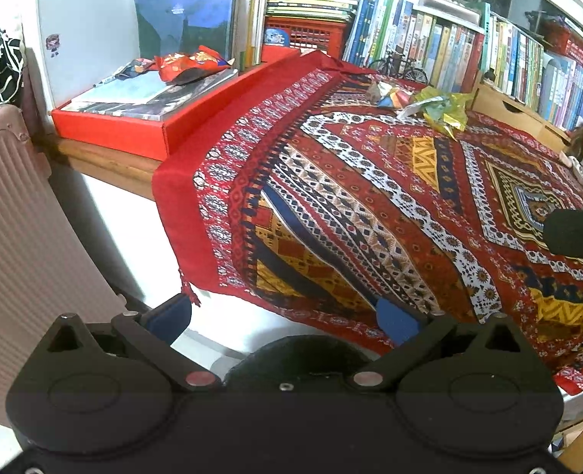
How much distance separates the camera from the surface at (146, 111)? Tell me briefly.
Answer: Around 30.6 centimetres.
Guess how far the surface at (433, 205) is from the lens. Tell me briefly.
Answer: Close to 30.1 centimetres.
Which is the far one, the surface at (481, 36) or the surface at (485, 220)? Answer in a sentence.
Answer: I'd go with the surface at (481, 36).
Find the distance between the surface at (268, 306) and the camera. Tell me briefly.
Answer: Approximately 40.3 centimetres.
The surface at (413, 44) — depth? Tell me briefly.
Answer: Close to 57.3 centimetres.
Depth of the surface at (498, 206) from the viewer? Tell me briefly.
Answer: 31.2 centimetres or so.
